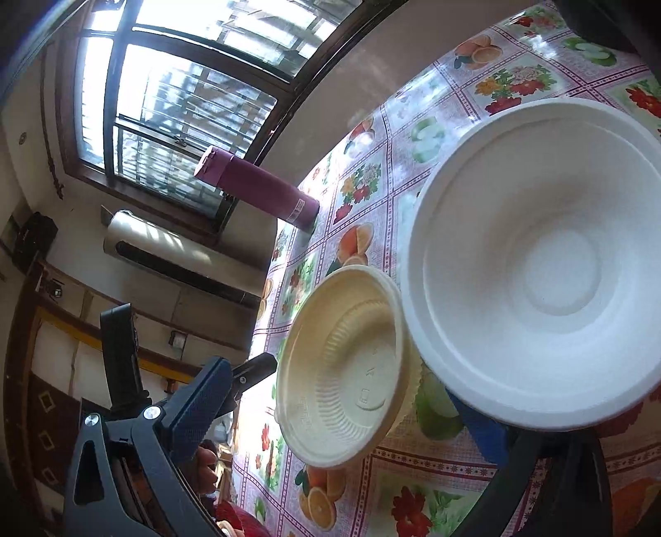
Input: What's the 3D distance point (358, 168) to point (142, 300) (meters)? Round it.
Output: 2.01
Input: what's the real distance point (423, 409) to point (438, 139)
Use meters. Round it.
Output: 0.25
Input: I need to know if point (423, 409) is closer than 0.07 metres to the camera. (yes/no)
Output: no
Input: What depth would a depth sensor at the camera report for point (142, 300) (meters)? Round it.
Output: 1.57
Input: How much extra distance from the camera does point (358, 168) have compared with point (438, 139) (meters)? Round it.
Output: 0.13
Input: How far away does point (316, 390) sit from the point where this was shot (meters)? Round it.
Output: 0.22
Input: Point (287, 380) and point (514, 117): which one is nearer to the camera?
Output: point (514, 117)
